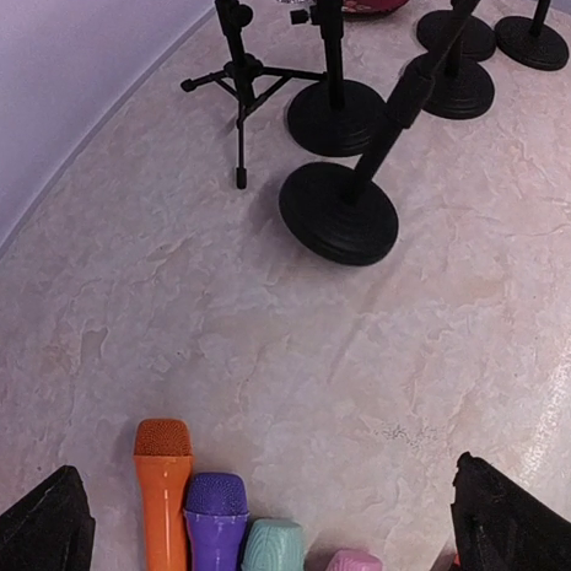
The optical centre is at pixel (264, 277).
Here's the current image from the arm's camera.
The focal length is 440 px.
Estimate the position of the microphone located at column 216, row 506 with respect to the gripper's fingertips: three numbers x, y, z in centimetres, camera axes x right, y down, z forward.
[-3.5, 11.0, 18.1]

